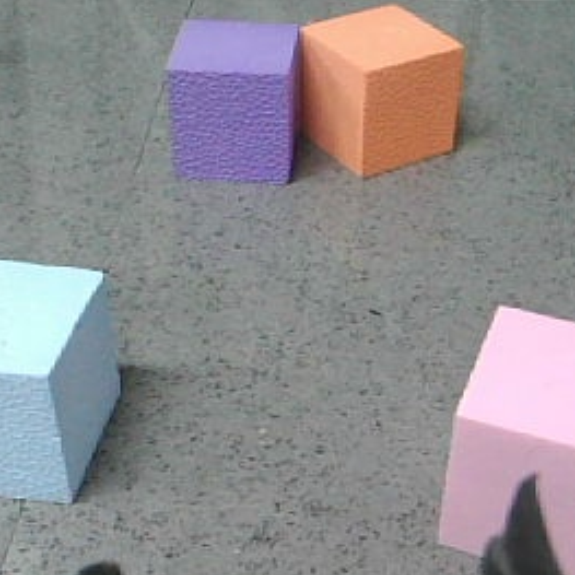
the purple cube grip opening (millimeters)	62
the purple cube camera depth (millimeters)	511
